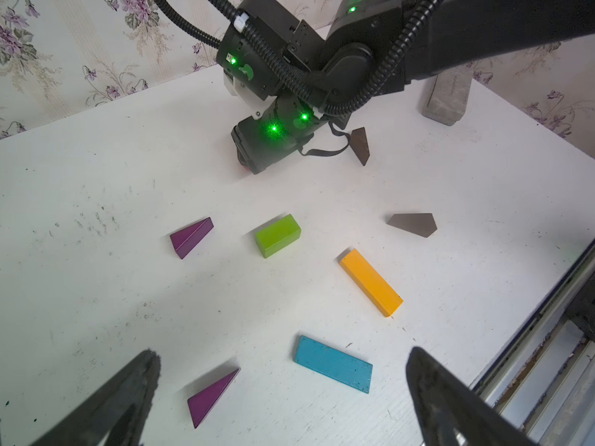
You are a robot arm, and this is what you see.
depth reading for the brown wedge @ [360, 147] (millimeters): 458
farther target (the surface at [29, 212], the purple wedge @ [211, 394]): surface at [29, 212]
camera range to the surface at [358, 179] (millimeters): 447
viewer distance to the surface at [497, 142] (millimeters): 525
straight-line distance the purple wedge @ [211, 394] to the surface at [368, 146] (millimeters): 439
